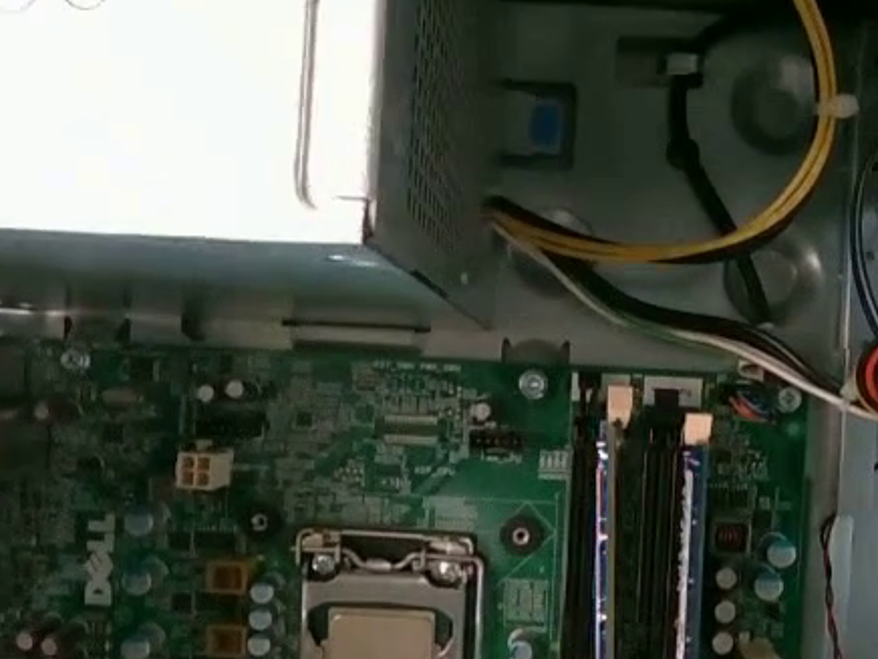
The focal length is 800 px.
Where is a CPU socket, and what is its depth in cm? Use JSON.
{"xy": [387, 597], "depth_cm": 22.3}
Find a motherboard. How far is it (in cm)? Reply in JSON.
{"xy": [266, 577], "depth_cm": 22.6}
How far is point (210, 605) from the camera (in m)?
0.23
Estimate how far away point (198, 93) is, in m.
0.09
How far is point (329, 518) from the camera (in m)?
0.23
